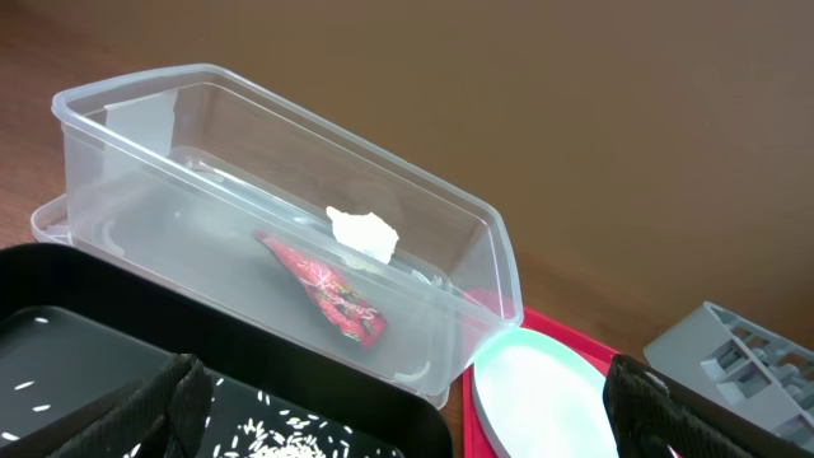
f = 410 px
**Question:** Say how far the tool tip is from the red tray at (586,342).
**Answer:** 0.446 m in a straight line.

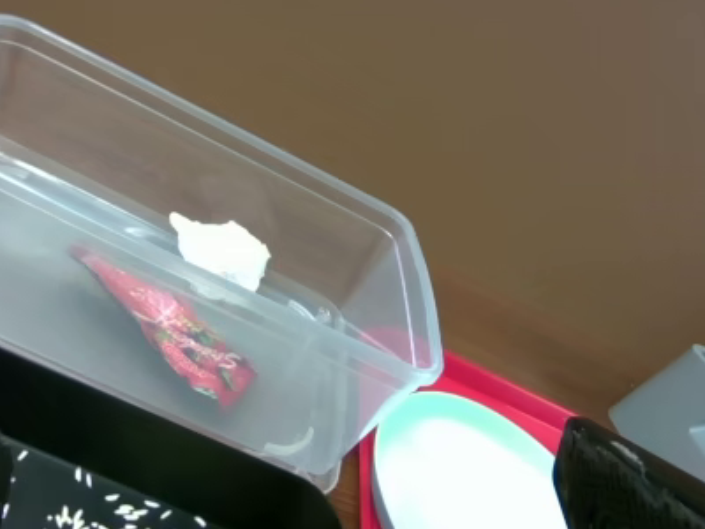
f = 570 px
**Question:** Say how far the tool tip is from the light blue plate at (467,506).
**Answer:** 0.305 m in a straight line.

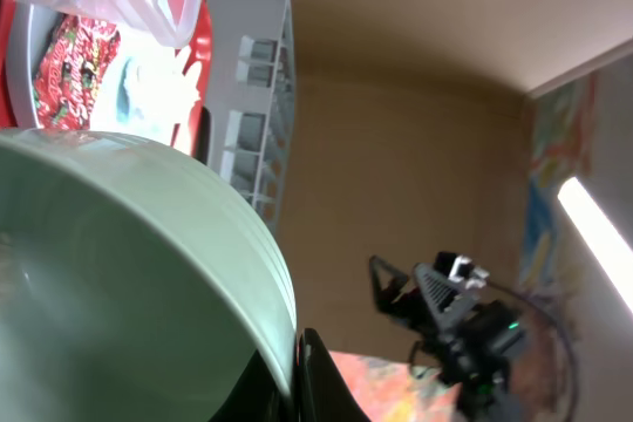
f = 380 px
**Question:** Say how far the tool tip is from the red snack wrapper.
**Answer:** 0.221 m in a straight line.

